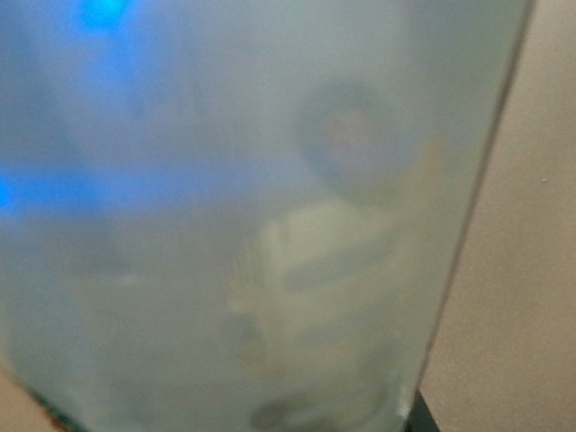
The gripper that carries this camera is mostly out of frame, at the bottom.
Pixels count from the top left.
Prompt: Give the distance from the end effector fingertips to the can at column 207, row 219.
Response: approximately 3.7 in

